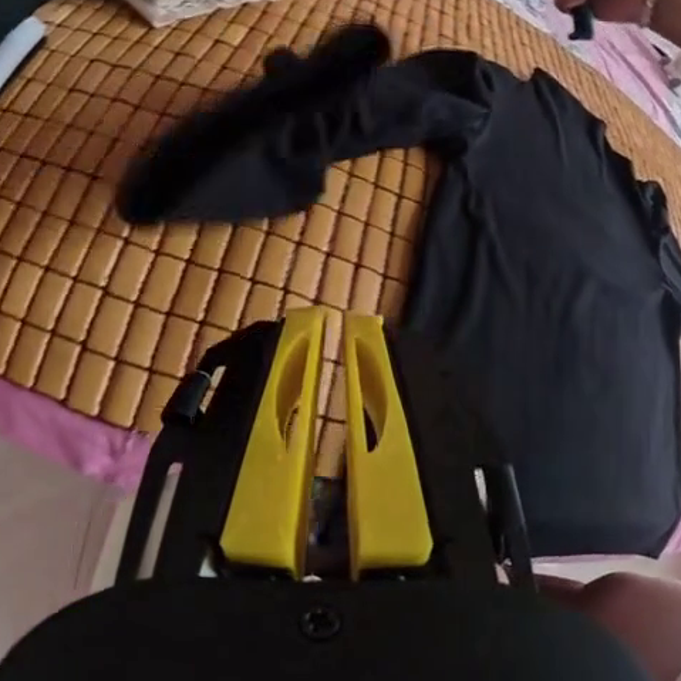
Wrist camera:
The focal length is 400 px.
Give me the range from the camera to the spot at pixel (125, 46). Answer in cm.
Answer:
Around 30.0 centimeters.
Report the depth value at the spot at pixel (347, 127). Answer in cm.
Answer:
Around 33.4 centimeters.
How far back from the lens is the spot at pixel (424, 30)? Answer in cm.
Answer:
Around 45.9 centimeters.
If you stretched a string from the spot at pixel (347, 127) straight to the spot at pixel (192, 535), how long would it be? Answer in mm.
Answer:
Around 356 millimeters.
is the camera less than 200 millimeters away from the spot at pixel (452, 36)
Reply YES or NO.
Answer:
NO.
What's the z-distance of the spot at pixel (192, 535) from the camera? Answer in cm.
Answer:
Around 6.3 centimeters.
